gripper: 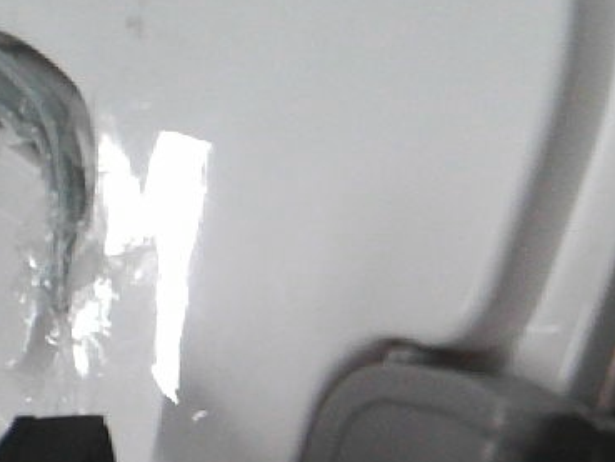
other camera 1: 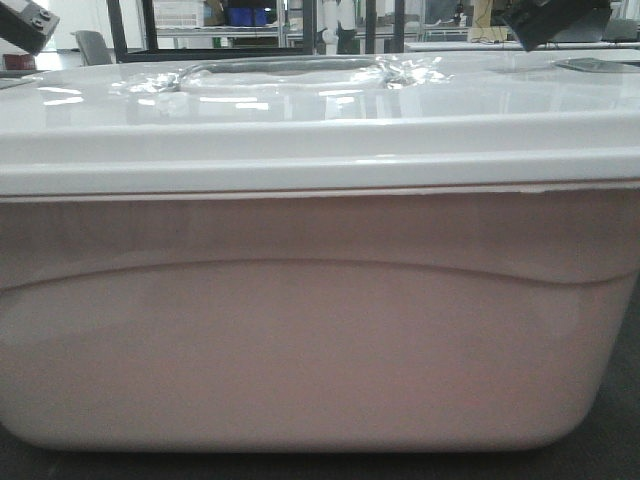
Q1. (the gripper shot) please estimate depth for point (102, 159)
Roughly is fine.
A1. 15 centimeters.

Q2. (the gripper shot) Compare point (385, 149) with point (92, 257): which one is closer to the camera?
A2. Point (385, 149).

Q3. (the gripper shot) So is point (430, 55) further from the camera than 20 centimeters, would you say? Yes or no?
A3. No.

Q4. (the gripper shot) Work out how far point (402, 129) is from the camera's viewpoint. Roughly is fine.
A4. 10 centimeters.

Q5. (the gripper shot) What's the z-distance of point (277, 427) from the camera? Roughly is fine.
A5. 11 centimeters.

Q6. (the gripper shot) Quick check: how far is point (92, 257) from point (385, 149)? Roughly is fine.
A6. 8 centimeters.

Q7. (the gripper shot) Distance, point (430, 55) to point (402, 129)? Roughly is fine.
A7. 1 centimeter.

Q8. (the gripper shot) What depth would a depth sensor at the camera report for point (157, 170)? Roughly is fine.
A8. 14 centimeters.

